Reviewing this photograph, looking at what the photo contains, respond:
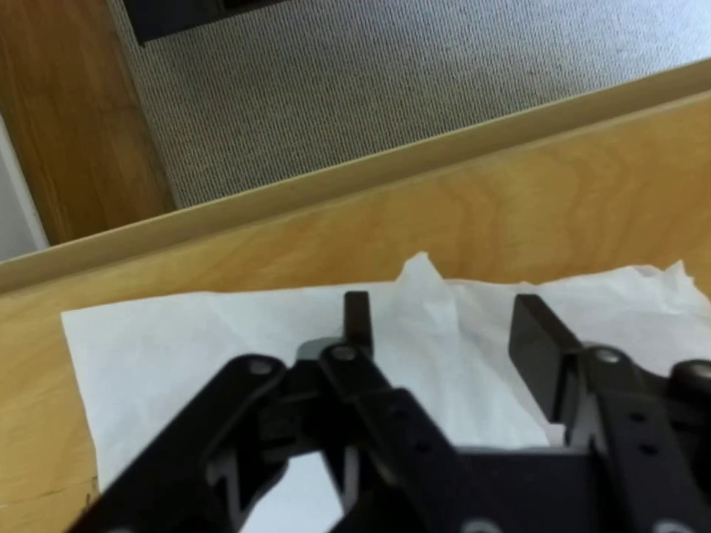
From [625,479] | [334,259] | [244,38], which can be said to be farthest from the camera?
[244,38]

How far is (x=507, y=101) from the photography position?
909 mm

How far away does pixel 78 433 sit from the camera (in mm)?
177

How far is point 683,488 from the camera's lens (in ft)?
0.254

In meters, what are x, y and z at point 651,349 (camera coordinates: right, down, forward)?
(0.095, 0.027, 0.178)

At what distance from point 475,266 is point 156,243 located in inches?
4.23

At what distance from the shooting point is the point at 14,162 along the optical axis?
88.3cm

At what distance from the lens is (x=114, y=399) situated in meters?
0.175

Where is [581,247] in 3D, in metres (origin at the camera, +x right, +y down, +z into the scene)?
(0.073, -0.006, 0.179)

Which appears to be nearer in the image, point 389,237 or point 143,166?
point 389,237

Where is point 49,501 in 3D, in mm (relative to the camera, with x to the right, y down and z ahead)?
(-103, 79, 180)

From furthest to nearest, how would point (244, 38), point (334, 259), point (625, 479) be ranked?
point (244, 38), point (334, 259), point (625, 479)

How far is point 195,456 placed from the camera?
9.0cm

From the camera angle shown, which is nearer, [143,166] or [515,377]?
[515,377]

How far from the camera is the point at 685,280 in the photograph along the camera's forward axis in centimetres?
17.9

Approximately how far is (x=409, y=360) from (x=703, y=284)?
0.335 feet

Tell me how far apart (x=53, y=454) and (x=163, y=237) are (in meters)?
0.080

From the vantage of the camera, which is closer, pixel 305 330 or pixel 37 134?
pixel 305 330

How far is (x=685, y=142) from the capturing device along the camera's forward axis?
17.6cm

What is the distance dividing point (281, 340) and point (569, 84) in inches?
34.94

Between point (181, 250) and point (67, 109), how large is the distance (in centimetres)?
86.2

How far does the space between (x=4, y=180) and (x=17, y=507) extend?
836mm

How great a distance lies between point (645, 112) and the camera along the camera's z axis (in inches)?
6.90
